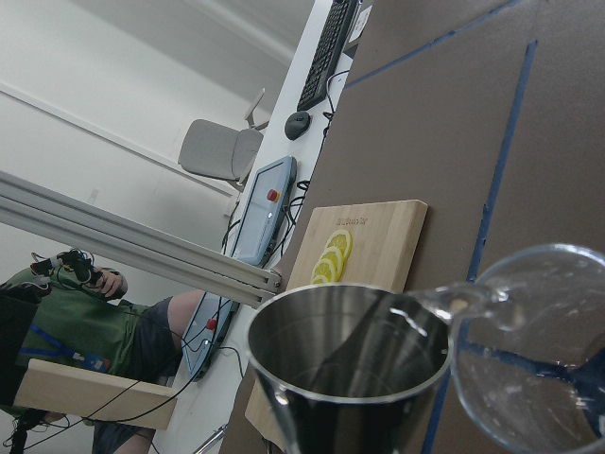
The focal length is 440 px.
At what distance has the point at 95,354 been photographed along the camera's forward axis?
5.029 feet

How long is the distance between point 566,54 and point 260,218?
32.44 inches

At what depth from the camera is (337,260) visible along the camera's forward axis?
568 mm

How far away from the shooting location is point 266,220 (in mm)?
1099

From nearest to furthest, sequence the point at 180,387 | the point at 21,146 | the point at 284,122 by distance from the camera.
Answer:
the point at 180,387
the point at 284,122
the point at 21,146

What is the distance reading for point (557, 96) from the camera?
1.315 feet

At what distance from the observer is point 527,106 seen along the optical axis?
428mm

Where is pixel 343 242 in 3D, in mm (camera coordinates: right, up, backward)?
(53, -17, -578)

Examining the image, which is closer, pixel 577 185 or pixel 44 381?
pixel 577 185

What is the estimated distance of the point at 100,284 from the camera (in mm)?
1363

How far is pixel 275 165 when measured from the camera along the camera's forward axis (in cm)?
119.1

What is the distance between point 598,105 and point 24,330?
4.072 ft

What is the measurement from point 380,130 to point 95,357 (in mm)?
1355

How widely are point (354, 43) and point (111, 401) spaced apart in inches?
43.28

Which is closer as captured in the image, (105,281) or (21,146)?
(105,281)

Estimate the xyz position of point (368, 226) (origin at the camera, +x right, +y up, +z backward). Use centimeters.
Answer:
(8.2, 0.4, -55.0)

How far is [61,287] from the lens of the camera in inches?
61.03

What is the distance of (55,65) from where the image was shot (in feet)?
7.599

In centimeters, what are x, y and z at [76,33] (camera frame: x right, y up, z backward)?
(-122.5, 105.8, -236.5)

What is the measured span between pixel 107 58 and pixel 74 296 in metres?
1.507

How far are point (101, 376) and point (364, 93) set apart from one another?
40.60 inches

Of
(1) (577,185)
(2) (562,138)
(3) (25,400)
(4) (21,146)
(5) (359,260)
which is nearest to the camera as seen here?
(1) (577,185)

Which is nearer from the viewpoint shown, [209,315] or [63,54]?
[209,315]
